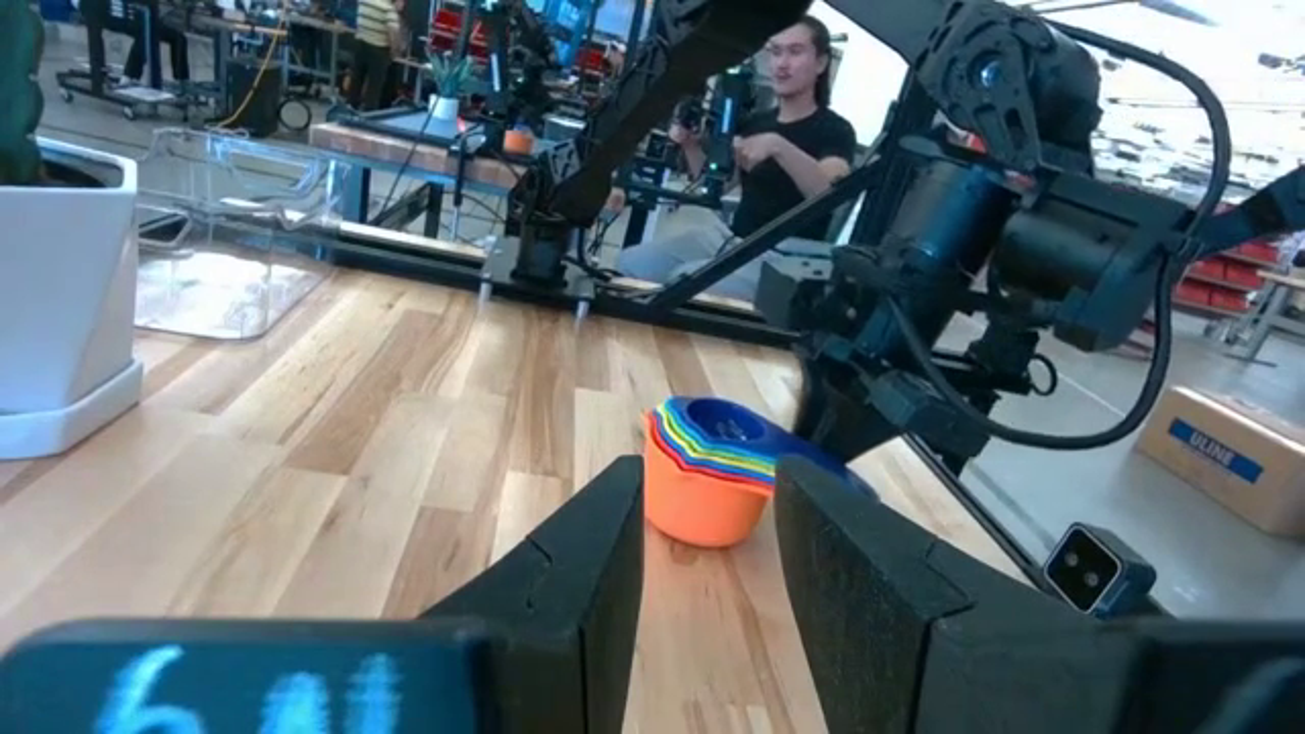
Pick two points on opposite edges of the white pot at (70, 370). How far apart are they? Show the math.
Actual size ~ 16.9 cm
Edges: (71, 145), (71, 445)
Apparent size = 445 - 145 = 300 px
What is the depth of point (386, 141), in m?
1.739
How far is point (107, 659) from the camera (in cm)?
3.5
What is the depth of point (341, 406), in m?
0.448
